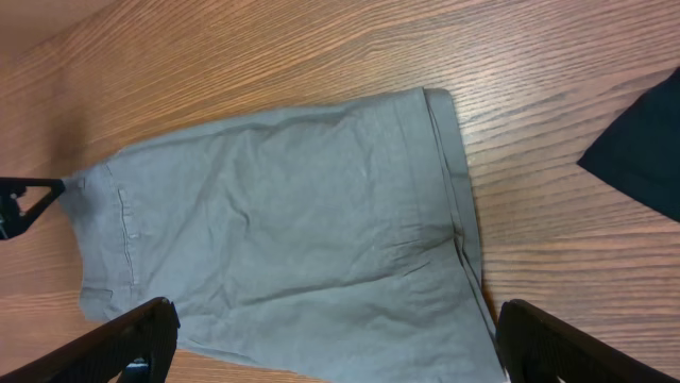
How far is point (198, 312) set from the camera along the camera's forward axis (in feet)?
1.38

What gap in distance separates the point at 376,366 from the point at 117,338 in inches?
12.46

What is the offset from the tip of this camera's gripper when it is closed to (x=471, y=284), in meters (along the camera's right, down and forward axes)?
(0.121, 0.050, 0.215)

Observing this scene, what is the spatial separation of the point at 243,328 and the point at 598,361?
391 millimetres

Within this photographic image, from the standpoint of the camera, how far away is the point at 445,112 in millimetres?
318

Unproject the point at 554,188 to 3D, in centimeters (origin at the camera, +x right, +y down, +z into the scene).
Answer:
(18.6, -0.1, 29.3)

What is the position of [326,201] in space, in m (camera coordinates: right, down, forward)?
(-0.011, 0.012, 0.364)

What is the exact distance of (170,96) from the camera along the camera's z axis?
431 mm

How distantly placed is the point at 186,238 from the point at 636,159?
45.9cm

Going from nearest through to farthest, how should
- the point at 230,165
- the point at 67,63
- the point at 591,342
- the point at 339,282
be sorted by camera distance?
the point at 591,342
the point at 339,282
the point at 230,165
the point at 67,63

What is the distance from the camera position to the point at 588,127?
0.28m

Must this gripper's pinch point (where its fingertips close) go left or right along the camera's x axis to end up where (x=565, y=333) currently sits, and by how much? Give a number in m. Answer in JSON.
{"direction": "right", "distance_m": 0.047}

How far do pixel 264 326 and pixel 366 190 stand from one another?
7.57 inches

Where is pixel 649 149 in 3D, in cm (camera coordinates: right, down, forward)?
(23.9, -3.1, 26.1)

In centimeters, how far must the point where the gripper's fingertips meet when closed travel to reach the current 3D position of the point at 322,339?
29.1

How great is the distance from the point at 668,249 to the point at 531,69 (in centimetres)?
17.8

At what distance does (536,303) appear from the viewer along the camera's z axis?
0.31 m

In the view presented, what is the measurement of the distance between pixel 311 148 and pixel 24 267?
57.2cm

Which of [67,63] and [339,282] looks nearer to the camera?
[339,282]

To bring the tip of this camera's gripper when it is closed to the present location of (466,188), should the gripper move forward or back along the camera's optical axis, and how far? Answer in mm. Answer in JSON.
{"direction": "forward", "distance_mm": 219}

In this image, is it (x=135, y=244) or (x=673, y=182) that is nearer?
(x=673, y=182)

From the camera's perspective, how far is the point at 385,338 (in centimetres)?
33.6

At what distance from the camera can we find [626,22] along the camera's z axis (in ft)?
0.87

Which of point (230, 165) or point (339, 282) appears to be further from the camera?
point (230, 165)

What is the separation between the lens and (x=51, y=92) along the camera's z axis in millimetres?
511

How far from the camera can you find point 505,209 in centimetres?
30.8

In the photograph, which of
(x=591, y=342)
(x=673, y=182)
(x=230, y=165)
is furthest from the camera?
(x=230, y=165)
